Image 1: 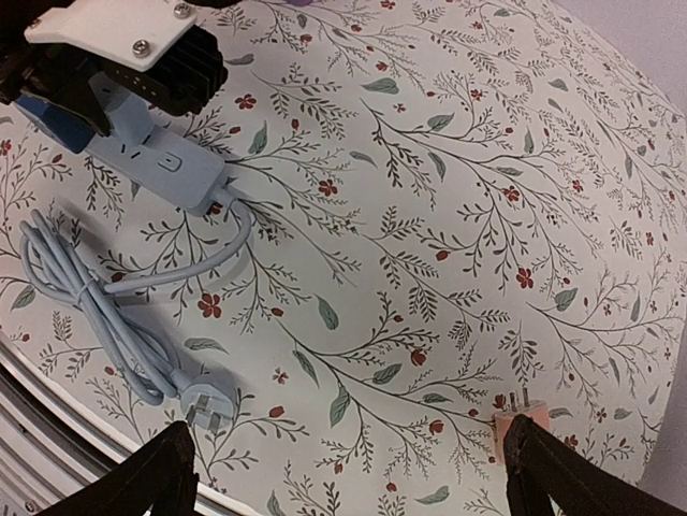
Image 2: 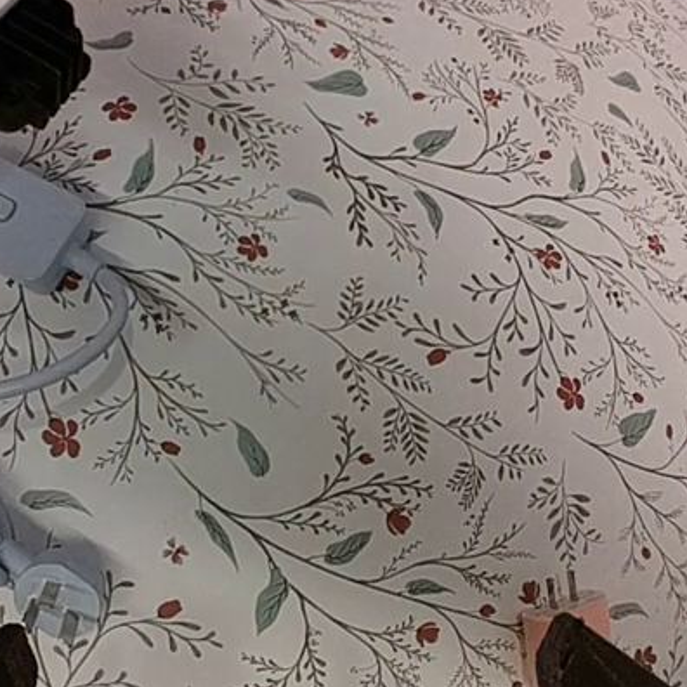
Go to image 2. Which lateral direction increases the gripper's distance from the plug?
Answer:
right
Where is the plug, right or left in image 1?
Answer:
left
